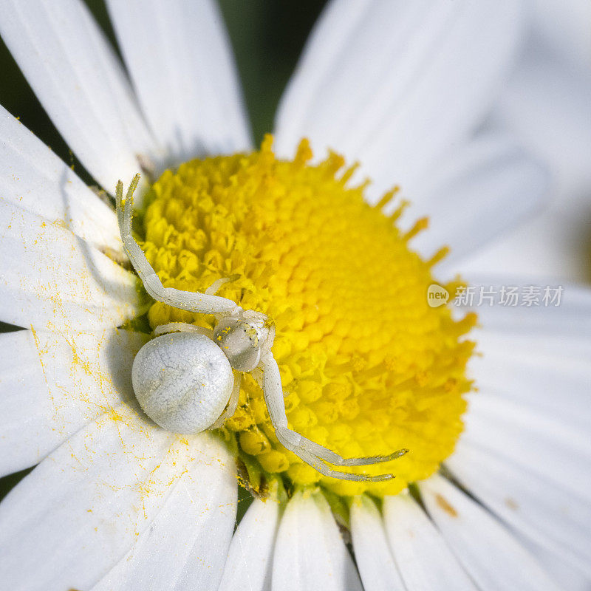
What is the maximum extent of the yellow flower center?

Around 21 millimetres long.

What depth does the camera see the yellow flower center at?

It's 56 millimetres away.

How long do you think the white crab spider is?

It's 18 millimetres long.

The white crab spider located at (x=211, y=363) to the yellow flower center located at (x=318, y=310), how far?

~8 millimetres

